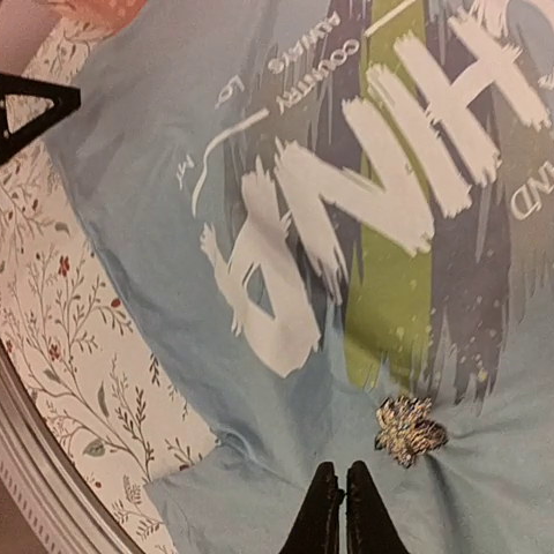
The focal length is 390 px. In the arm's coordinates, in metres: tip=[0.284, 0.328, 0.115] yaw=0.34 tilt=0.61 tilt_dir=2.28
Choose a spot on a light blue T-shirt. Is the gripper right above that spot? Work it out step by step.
Light blue T-shirt: at (346, 204)
Going straight down, the gripper lands at: (392, 399)
Gap right in the picture ≈ -0.021 m
Gap up in the picture ≈ 0.105 m
Picture right, in the arm's axes = (cos(yaw), sin(yaw)) = (cos(0.34), sin(0.34)) = (0.943, 0.333)
Picture up, in the arm's axes = (-sin(yaw), cos(yaw)) = (-0.333, 0.943)
Move = gap right × picture right + gap up × picture up = -0.021 × (0.943, 0.333) + 0.105 × (-0.333, 0.943) = (-0.055, 0.092) m
Target = tip + move = (0.284, 0.328) + (-0.055, 0.092) = (0.229, 0.420) m
Distance to move = √((-0.055)² + 0.092²) = 0.107 m
Lined up (within 0.02 m)? 0.107 ≥ 0.02, so no
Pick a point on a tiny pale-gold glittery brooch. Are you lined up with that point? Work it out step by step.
Tiny pale-gold glittery brooch: at (407, 435)
Going straight down, the gripper lands at: (392, 399)
Gap right in the picture ≈ 0.008 m
Gap up in the picture ≈ -0.020 m
Picture right, in the arm's axes = (cos(yaw), sin(yaw)) = (cos(0.34), sin(0.34)) = (0.943, 0.333)
Picture up, in the arm's axes = (-sin(yaw), cos(yaw)) = (-0.333, 0.943)
Move = gap right × picture right + gap up × picture up = 0.008 × (0.943, 0.333) + (-0.020) × (-0.333, 0.943) = (0.014, -0.016) m
Target = tip + move = (0.284, 0.328) + (0.014, -0.016) = (0.298, 0.312) m
Distance to move = √(0.014² + (-0.016)²) = 0.021 m
Lined up (within 0.02 m)? 0.021 ≥ 0.02, so no
